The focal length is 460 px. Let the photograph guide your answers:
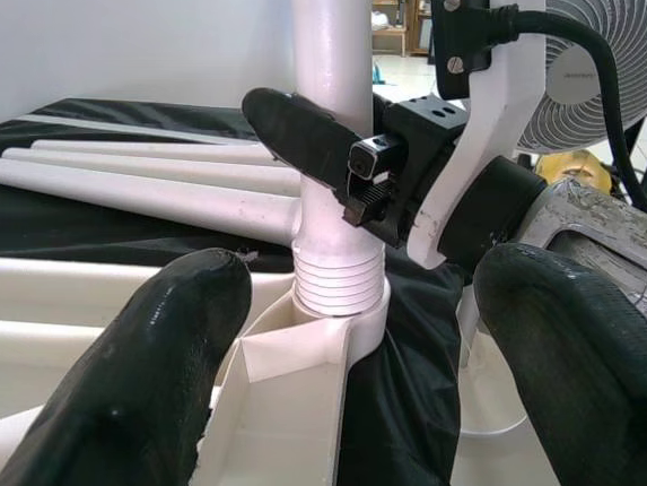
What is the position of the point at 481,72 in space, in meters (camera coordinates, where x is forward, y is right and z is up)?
(0.150, 0.052, 0.056)

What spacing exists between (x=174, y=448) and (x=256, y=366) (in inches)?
6.00

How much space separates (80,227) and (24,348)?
0.159 m

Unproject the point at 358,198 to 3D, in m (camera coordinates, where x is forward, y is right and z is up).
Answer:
(0.179, 0.014, 0.017)

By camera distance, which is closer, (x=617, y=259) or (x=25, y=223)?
(x=617, y=259)

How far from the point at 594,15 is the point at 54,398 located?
601 millimetres

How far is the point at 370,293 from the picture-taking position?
0.236 metres

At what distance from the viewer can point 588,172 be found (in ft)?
2.935

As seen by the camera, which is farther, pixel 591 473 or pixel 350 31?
pixel 350 31

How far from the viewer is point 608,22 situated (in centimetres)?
48.8

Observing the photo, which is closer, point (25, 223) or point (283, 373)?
point (283, 373)

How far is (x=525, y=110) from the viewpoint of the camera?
0.525ft

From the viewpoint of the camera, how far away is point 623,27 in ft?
1.588

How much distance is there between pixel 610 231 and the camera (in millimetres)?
146

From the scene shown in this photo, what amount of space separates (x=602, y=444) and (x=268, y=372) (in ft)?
0.541

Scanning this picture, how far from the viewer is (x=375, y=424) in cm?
21.7

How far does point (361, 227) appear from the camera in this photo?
0.201 metres

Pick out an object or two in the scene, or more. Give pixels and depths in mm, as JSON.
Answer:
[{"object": "corner socket", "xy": [323, 337], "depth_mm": 224}, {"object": "fan", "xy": [641, 31], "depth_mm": 480}]
